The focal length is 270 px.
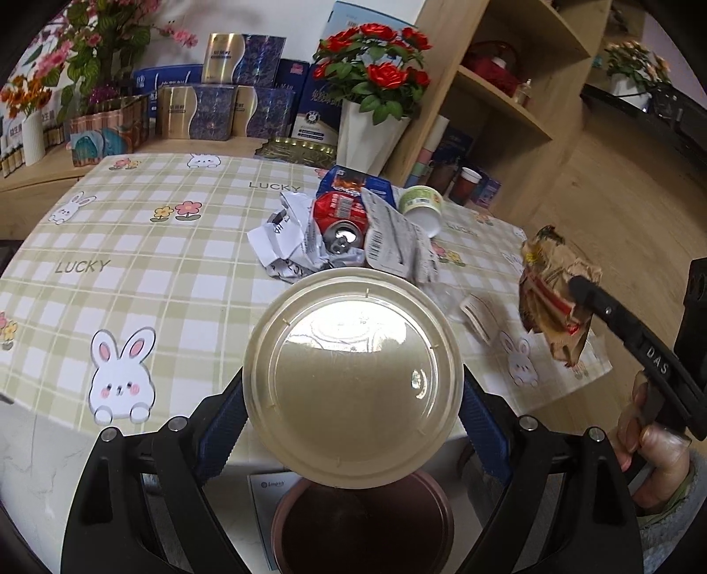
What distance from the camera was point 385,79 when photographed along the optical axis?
41.1 centimetres

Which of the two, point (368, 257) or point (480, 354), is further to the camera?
point (480, 354)

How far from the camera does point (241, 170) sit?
0.46 meters

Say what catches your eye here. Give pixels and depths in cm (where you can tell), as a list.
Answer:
- crushed red can [340,220]: 31.6 cm
- green-banded cup [421,203]: 41.5 cm
- round cream plastic lid [353,379]: 10.2 cm
- dark round bin [363,525]

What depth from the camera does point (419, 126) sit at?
1.851 ft

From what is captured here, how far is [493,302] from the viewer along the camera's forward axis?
0.41 meters

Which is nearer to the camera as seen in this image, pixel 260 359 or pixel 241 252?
pixel 260 359

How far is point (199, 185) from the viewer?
38.5cm

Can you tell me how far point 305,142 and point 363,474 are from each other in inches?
33.04

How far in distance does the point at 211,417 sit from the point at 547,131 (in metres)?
0.95

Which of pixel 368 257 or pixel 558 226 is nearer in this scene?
pixel 368 257

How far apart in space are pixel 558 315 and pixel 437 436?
151mm

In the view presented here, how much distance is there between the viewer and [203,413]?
77 millimetres

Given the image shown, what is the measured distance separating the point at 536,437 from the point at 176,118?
90.1cm

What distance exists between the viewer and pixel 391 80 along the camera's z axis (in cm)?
41.0

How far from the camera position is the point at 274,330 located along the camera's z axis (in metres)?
0.11

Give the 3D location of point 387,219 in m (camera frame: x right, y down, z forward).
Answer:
(0.045, -0.092, 0.326)

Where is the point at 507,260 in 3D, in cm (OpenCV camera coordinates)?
(36.3, -7.8, 55.9)
